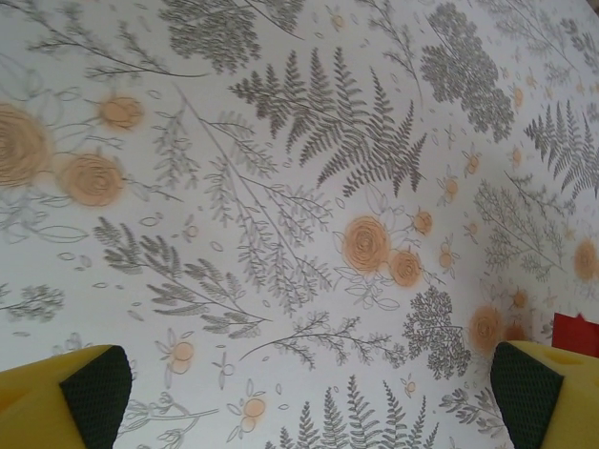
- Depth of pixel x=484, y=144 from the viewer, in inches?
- 12.9 in
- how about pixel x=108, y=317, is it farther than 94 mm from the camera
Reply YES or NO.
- YES
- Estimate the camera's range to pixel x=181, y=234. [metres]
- 0.211 m
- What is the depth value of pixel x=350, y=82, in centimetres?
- 26.5 cm
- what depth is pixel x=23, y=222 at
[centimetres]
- 17.8 cm
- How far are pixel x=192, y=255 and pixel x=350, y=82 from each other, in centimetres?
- 16.3 cm
